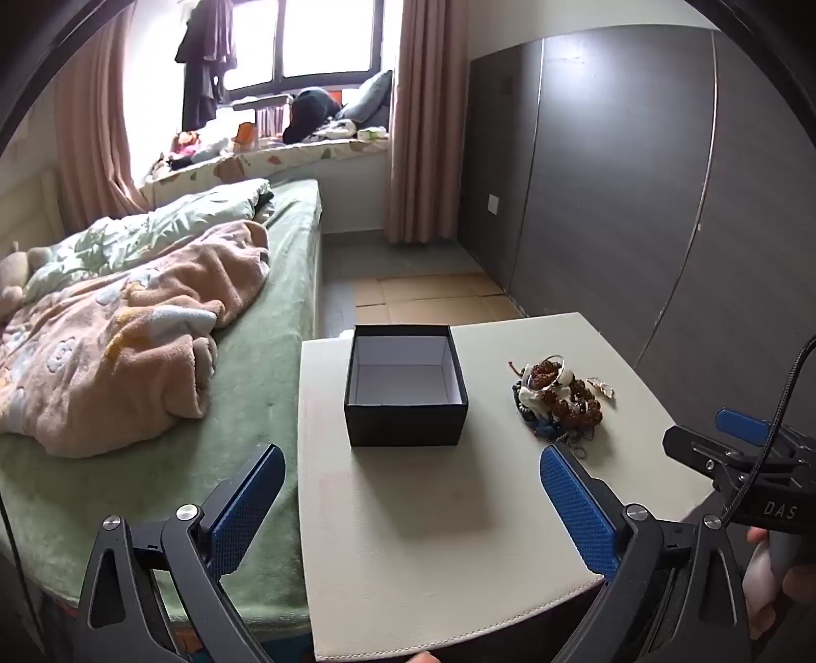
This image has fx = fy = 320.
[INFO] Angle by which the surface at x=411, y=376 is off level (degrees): 2 degrees
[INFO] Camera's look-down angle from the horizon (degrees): 36 degrees
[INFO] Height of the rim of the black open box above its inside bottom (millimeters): 55 mm
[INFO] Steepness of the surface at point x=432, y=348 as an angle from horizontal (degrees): 89 degrees
